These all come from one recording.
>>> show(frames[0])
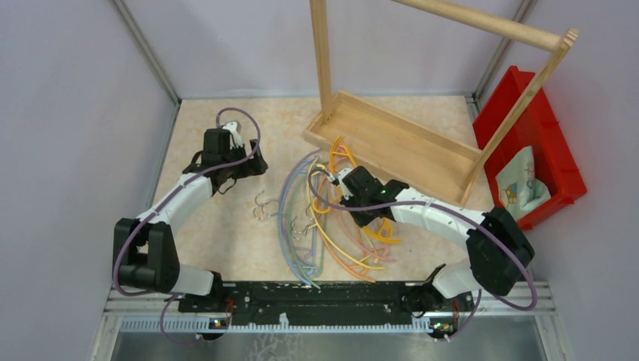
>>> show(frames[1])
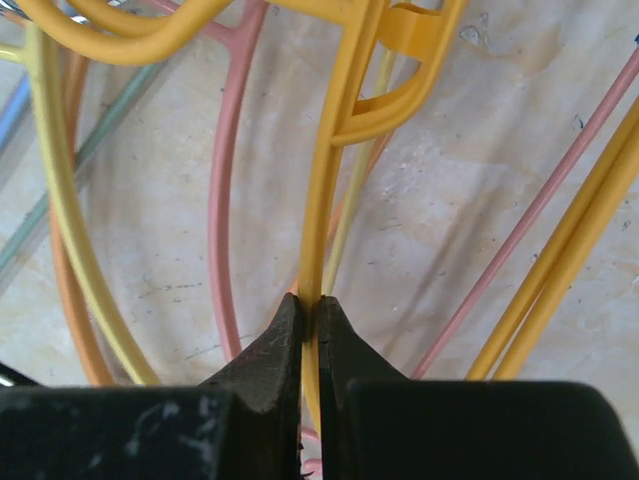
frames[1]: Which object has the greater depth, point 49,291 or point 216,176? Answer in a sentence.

Point 49,291 is more distant.

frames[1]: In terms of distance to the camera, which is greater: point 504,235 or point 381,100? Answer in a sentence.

Point 504,235 is farther.

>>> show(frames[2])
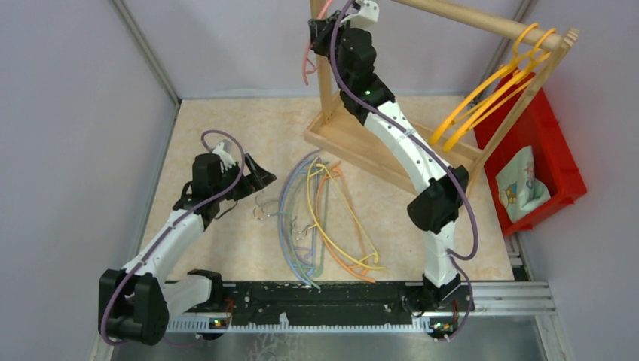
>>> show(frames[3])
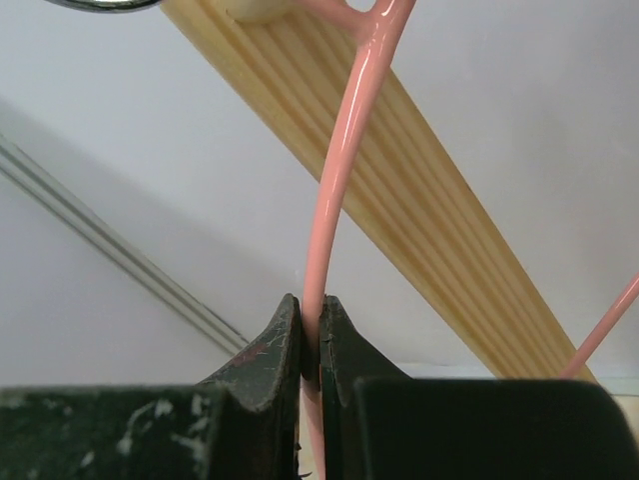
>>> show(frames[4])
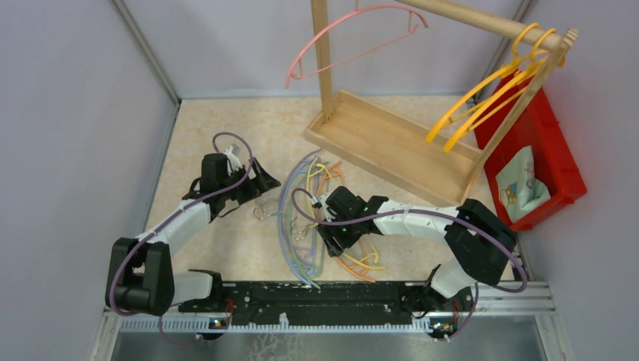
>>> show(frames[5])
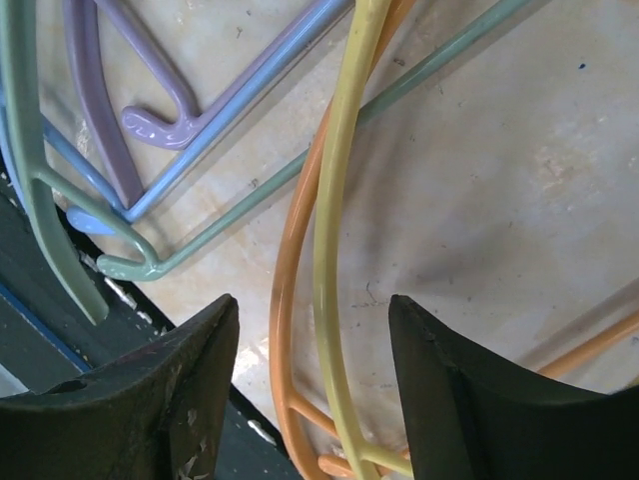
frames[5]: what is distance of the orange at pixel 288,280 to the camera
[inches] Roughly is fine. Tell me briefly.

6 inches from the camera.

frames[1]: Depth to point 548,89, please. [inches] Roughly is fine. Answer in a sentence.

I'd estimate 7 inches.

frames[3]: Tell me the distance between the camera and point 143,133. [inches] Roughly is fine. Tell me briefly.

Approximately 20 inches.

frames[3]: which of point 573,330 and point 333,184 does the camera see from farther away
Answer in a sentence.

Point 573,330 lies farther out.

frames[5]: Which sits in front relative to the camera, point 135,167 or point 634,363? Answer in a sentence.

That would be point 634,363.

